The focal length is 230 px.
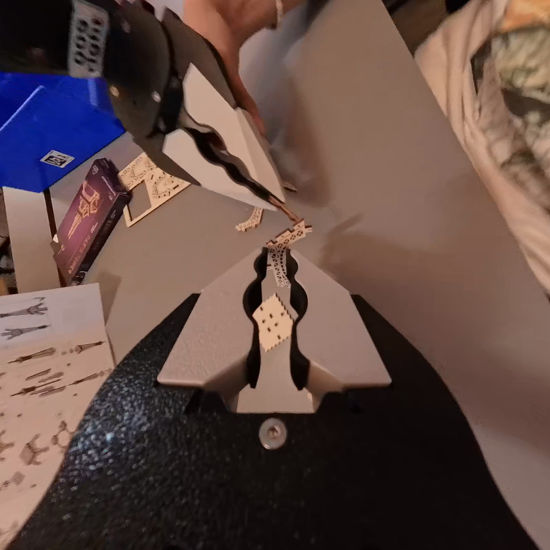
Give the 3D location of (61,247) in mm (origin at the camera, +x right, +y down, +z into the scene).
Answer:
(-367, -47, 396)

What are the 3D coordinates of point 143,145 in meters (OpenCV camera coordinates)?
(-0.107, -0.105, 0.188)

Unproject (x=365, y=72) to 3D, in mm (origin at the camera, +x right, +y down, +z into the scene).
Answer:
(87, -195, 222)

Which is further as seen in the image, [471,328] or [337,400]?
[471,328]

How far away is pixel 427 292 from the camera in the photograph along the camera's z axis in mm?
196

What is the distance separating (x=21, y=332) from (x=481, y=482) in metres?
0.451

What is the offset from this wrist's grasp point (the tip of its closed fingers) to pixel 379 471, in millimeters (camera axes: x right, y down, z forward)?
(20, 52, -108)

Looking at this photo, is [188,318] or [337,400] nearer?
[337,400]

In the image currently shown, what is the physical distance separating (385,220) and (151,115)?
20.7cm

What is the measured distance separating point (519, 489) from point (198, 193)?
1.332 feet

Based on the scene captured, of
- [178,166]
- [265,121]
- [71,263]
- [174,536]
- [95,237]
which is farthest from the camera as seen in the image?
[71,263]

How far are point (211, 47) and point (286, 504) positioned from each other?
0.700ft

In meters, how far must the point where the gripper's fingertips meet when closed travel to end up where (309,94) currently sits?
0.201

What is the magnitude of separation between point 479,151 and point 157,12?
477 millimetres

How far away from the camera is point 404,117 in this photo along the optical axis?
8.18 inches

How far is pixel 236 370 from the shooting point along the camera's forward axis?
0.068 meters

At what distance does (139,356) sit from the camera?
71 mm

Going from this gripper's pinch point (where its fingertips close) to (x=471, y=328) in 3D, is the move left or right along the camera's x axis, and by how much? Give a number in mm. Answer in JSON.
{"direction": "right", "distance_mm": 156}

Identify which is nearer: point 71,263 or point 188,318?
point 188,318

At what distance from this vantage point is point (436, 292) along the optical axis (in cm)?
19.4

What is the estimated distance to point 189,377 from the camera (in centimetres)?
6.5

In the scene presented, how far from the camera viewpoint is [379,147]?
215mm

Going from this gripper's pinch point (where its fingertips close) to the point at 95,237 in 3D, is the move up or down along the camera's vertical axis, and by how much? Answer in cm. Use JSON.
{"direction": "up", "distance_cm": 4.4}

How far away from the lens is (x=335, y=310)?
0.088m

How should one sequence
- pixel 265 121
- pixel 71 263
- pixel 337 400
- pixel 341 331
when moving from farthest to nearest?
pixel 71 263
pixel 265 121
pixel 341 331
pixel 337 400

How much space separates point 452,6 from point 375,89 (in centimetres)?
22.4

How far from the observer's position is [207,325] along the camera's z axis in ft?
0.267
